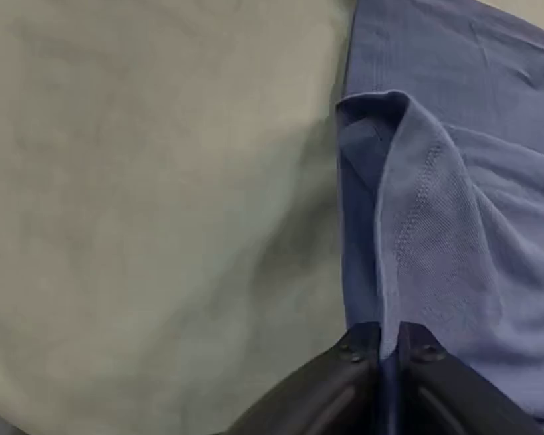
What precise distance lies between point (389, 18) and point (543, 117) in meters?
0.125

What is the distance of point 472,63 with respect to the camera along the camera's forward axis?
0.678 feet

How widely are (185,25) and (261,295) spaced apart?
166mm

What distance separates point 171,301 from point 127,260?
2.7 cm

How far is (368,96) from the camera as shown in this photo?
7.03 inches

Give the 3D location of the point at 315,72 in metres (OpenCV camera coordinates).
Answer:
(0.022, -0.082, 0.203)

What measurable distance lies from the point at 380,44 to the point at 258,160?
0.360 feet

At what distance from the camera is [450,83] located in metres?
0.199

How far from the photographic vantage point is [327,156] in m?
0.182

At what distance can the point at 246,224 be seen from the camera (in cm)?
16.8

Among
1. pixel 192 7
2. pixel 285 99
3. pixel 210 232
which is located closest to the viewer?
pixel 210 232

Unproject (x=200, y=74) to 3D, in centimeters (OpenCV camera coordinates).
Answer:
(-4.2, -7.6, 19.9)

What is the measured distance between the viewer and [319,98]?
19.6 cm

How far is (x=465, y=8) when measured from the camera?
0.225 m

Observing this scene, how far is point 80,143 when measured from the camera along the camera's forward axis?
18.0 cm

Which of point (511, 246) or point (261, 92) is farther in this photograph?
point (261, 92)

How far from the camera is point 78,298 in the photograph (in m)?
0.154

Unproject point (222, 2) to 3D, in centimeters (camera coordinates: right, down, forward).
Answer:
(-4.1, -13.6, 22.3)

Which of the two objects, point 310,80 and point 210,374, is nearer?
point 210,374

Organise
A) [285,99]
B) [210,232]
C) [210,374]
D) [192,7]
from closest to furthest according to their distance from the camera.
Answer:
1. [210,374]
2. [210,232]
3. [285,99]
4. [192,7]

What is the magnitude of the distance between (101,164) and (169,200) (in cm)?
4.1

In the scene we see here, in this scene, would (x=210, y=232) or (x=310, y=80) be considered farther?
(x=310, y=80)

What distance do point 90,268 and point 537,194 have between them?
0.746 ft
